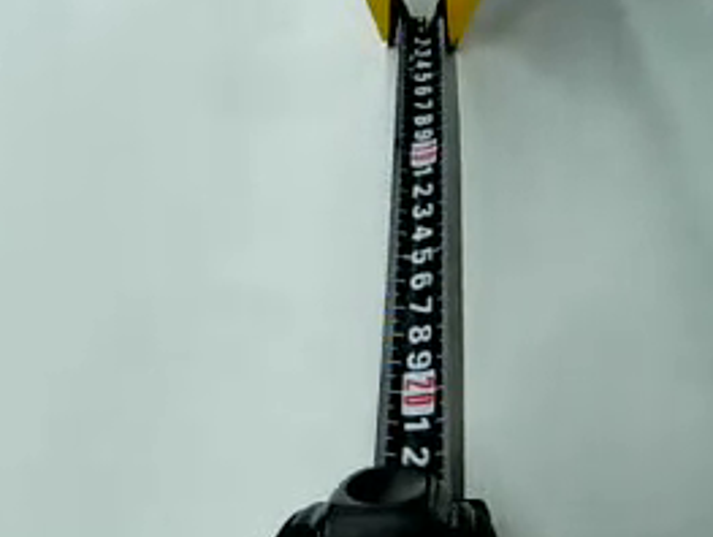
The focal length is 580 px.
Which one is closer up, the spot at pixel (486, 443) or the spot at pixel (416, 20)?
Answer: The spot at pixel (486, 443).
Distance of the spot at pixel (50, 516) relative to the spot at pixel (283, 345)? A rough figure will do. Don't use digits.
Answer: Ten centimetres.
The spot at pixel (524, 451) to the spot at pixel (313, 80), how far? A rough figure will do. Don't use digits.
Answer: Twenty centimetres.
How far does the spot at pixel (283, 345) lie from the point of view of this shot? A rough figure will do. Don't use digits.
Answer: Nineteen centimetres.
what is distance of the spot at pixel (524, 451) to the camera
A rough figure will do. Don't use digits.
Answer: Sixteen centimetres.
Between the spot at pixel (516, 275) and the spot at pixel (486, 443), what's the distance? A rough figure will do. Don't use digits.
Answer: Six centimetres.
